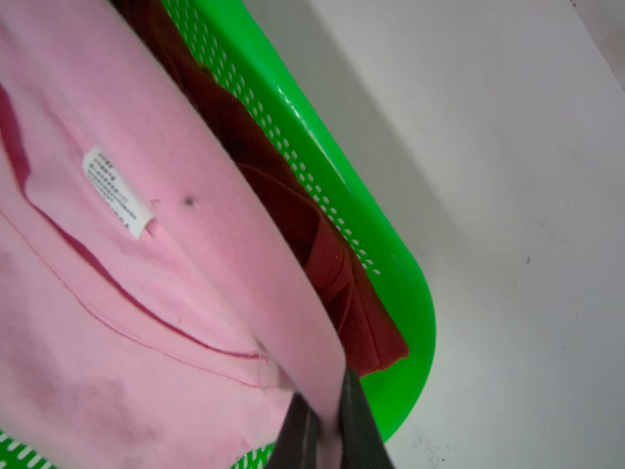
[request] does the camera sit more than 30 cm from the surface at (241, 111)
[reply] Nope.
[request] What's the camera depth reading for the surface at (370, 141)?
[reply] Maybe 23.1 cm.
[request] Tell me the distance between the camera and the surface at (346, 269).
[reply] Roughly 13.5 cm.
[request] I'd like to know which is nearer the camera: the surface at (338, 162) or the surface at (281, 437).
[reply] Closer: the surface at (281, 437)
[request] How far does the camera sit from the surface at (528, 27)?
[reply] Around 25.7 cm.
